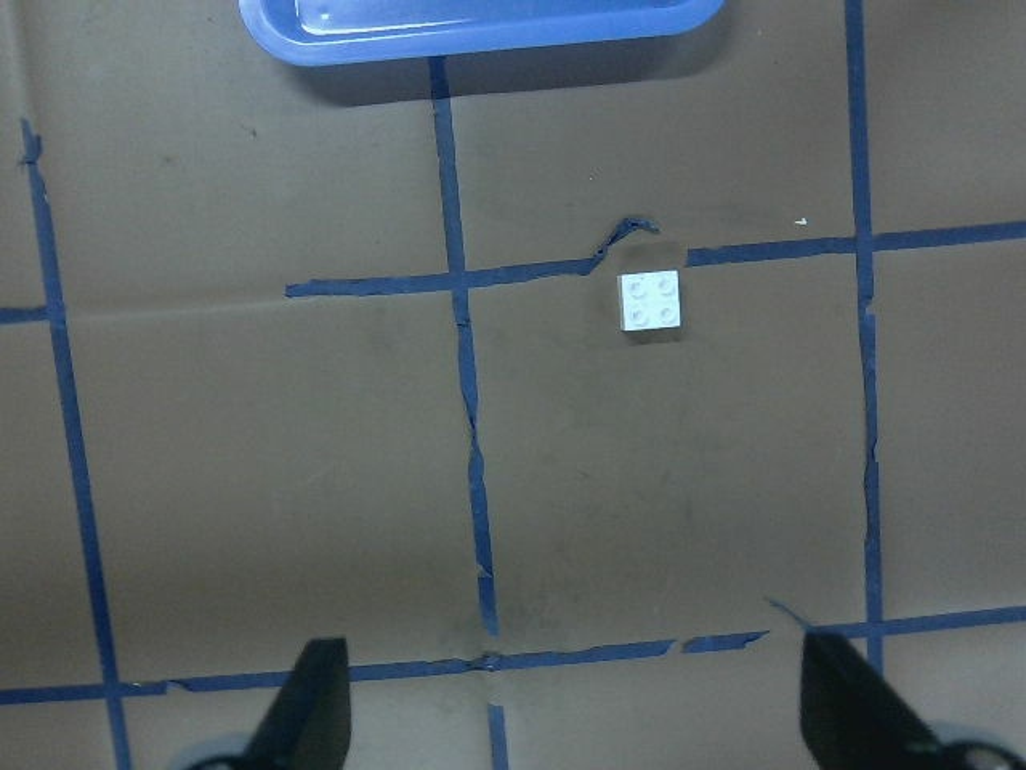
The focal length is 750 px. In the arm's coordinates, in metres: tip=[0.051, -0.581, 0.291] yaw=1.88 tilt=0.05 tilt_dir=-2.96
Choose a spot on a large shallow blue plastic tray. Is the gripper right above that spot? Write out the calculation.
Large shallow blue plastic tray: at (311, 32)
Where the gripper would land: (535, 450)
Offset right in the picture ~ -0.121 m
Offset up in the picture ~ 0.241 m
Picture right, in the arm's axes = (cos(yaw), sin(yaw)) = (cos(1.88), sin(1.88)) = (-0.304, 0.953)
Picture up, in the arm's axes = (-sin(yaw), cos(yaw)) = (-0.953, -0.304)
Move = offset right * picture right + offset up * picture up = -0.121 * (-0.304, 0.953) + 0.241 * (-0.953, -0.304) = (-0.193, -0.189) m
New position = tip + move = (0.051, -0.581) + (-0.193, -0.189) = (-0.142, -0.770) m
Distance to move = sqrt((-0.193)**2 + (-0.189)**2) = 0.270 m
Lined up (within 0.02 m)? 0.270 >= 0.02, so no
